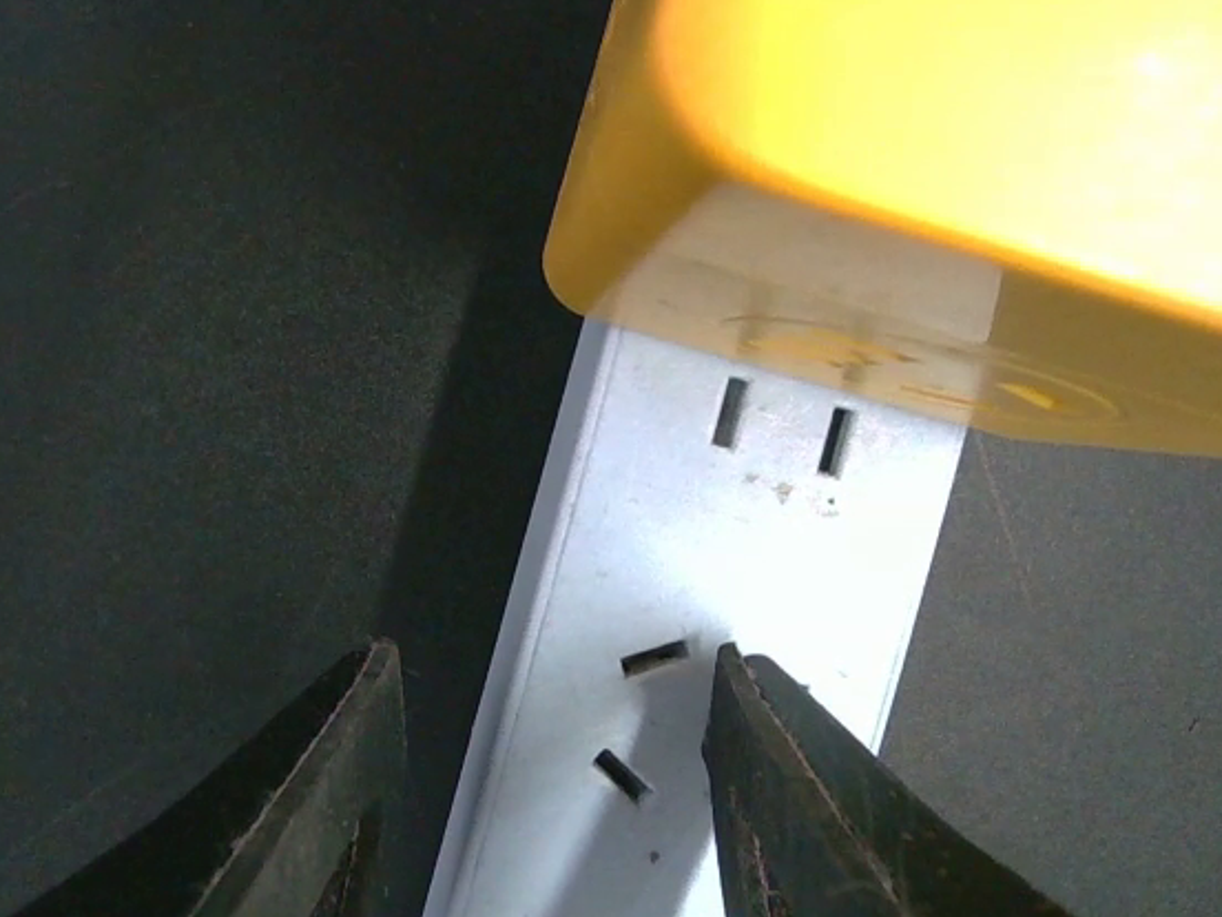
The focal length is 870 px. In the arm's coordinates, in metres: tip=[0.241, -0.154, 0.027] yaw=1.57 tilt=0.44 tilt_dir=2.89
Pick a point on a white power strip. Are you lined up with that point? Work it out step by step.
White power strip: at (722, 503)
Going straight down, the gripper lands at: (556, 700)
Error right in the image ≈ 0.017 m
Error up in the image ≈ 0.022 m
Image right, in the arm's axes = (cos(yaw), sin(yaw)) = (cos(1.57), sin(1.57)) = (0.001, 1.000)
Image up, in the arm's axes = (-sin(yaw), cos(yaw)) = (-1.000, 0.001)
Move = error right × image right + error up × image up = 0.017 × (0.001, 1.000) + 0.022 × (-1.000, 0.001) = (-0.022, 0.017) m
New position = tip + move = (0.241, -0.154) + (-0.022, 0.017) = (0.219, -0.137) m
Distance to move = √((-0.022)² + 0.017²) = 0.028 m
Lined up (within 0.02 m)? 0.028 ≥ 0.02, so no
